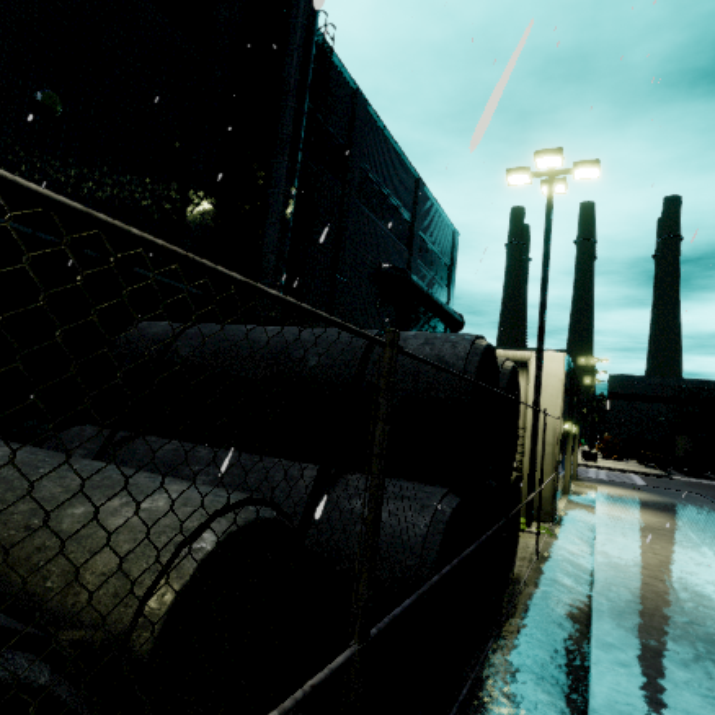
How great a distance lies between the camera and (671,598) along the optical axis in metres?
9.09

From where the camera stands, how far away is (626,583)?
31.6 feet

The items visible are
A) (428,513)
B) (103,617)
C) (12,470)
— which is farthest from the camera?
(428,513)

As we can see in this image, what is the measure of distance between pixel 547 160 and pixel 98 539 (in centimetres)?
1439

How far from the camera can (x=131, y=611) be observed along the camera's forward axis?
2759mm

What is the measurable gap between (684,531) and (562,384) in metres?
5.79

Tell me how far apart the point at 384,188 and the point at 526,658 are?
68.1 ft

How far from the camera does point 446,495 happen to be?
534 centimetres

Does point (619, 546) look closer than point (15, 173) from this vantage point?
No

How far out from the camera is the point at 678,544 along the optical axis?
14.1 meters

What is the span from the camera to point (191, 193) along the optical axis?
12.3 m

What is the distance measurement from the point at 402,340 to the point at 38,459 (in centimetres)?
395

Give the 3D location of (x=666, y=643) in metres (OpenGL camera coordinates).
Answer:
(3.93, -3.64, -7.00)

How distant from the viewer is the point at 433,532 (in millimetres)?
4834

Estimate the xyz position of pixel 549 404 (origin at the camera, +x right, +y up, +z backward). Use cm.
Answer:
(569, -134, -1595)

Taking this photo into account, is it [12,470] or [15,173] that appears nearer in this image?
[12,470]

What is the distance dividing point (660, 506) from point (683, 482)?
24495mm

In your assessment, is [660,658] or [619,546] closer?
[660,658]

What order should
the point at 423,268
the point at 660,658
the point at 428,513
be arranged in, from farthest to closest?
the point at 423,268, the point at 660,658, the point at 428,513

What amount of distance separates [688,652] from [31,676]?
775 cm

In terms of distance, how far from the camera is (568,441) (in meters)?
23.0

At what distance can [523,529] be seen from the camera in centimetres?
1391

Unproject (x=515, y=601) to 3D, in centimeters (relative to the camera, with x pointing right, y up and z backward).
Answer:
(241, -374, -833)
